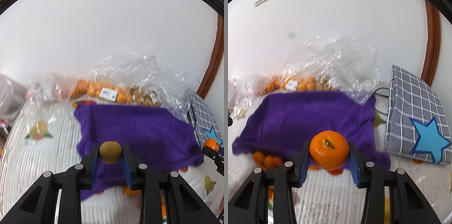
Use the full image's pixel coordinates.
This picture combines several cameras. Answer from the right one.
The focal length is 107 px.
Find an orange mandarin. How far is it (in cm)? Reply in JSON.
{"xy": [329, 149], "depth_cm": 10.1}
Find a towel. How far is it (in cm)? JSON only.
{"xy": [310, 117], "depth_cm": 28.7}
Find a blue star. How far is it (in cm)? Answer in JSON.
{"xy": [420, 124], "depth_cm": 21.3}
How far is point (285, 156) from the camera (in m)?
0.18
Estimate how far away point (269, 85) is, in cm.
41.1
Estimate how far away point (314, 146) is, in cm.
10.5
